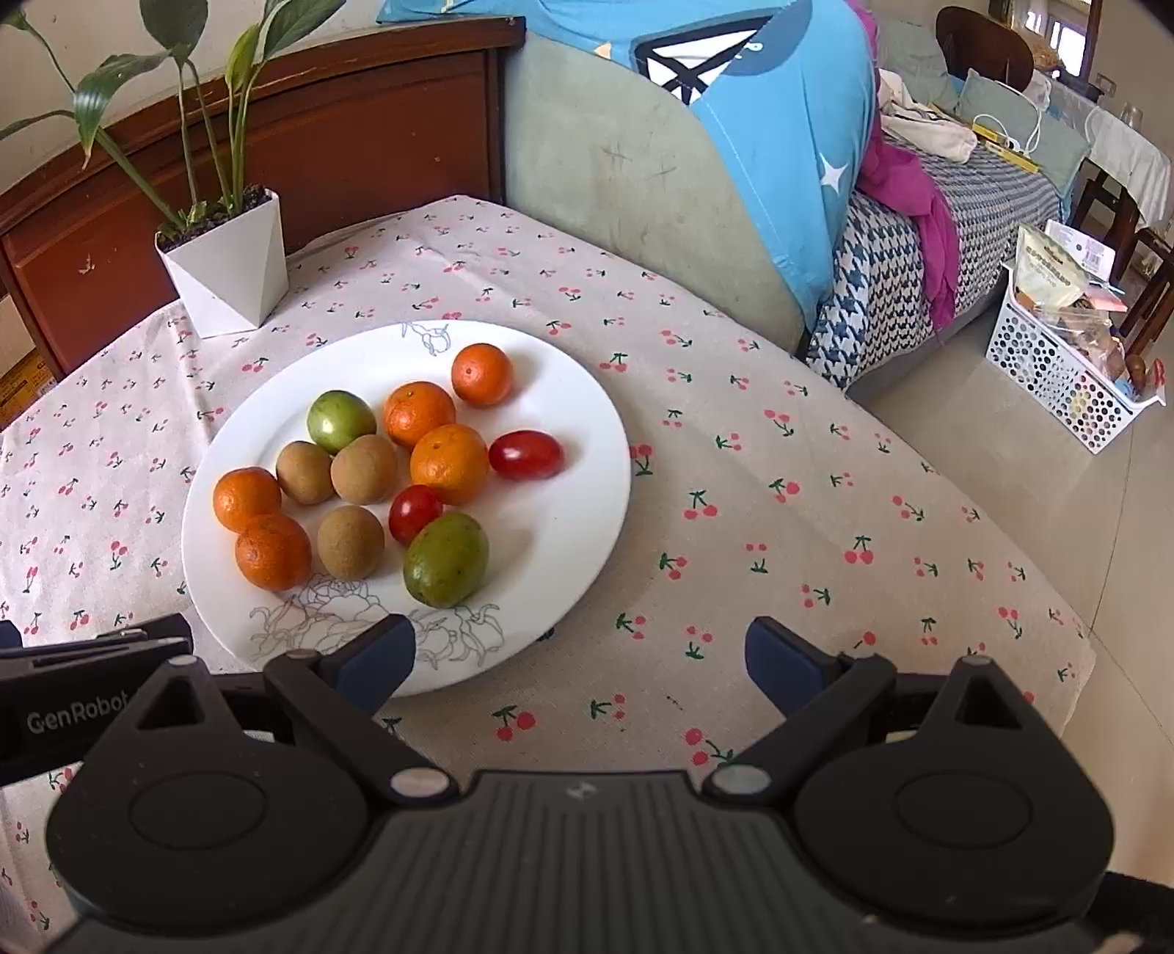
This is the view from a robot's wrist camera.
(1) Turned upside down by a half turn, would the image show the blue cover at (776, 81) in its right half?
Solution: no
(2) With y growing downward, would a filter keeping objects whose y is smaller than the y of the potted plant keep the green fruit at (446, 561)?
Solution: no
(3) To grab the potted plant from the side while staying clear of the green fruit at (446, 561), approach from its right or left side, camera's view?
Solution: left
(4) Which is horizontally closer to the image's right edge, the potted plant or the green fruit at (446, 561)?
Solution: the green fruit
